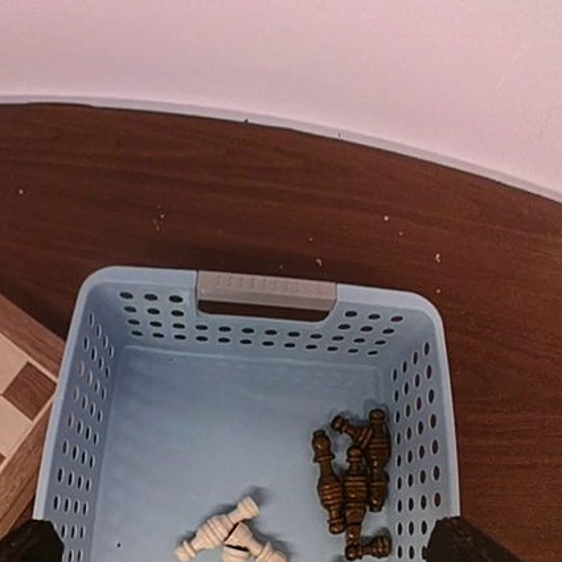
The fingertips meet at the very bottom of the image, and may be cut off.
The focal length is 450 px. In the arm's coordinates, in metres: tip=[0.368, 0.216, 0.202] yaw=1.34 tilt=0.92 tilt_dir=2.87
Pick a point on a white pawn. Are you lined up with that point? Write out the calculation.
White pawn: at (274, 561)
Where the gripper would land if lowered vertically: (232, 547)
Error right in the picture ≈ 0.026 m
Error up in the picture ≈ -0.009 m
Picture right, in the arm's axes = (cos(yaw), sin(yaw)) = (cos(1.34), sin(1.34)) = (0.229, 0.973)
Picture up, in the arm's axes = (-sin(yaw), cos(yaw)) = (-0.973, 0.229)
Move = error right × picture right + error up × picture up = 0.026 × (0.229, 0.973) + (-0.009) × (-0.973, 0.229) = (0.015, 0.023) m
New position = tip + move = (0.368, 0.216) + (0.015, 0.023) = (0.383, 0.239) m
Distance to move = √(0.015² + 0.023²) = 0.027 m
Lined up (within 0.02 m)? 0.027 ≥ 0.02, so no
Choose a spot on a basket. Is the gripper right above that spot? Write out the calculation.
Basket: at (188, 409)
Where the gripper would land if lowered vertically: (232, 547)
Error right in the picture ≈ -0.028 m
Error up in the picture ≈ 0.092 m
Picture right, in the arm's axes = (cos(yaw), sin(yaw)) = (cos(1.34), sin(1.34)) = (0.229, 0.973)
Picture up, in the arm's axes = (-sin(yaw), cos(yaw)) = (-0.973, 0.229)
Move = error right × picture right + error up × picture up = -0.028 × (0.229, 0.973) + 0.092 × (-0.973, 0.229) = (-0.096, -0.006) m
New position = tip + move = (0.368, 0.216) + (-0.096, -0.006) = (0.272, 0.210) m
Distance to move = √((-0.096)² + (-0.006)²) = 0.096 m
Lined up (within 0.02 m)? 0.096 ≥ 0.02, so no
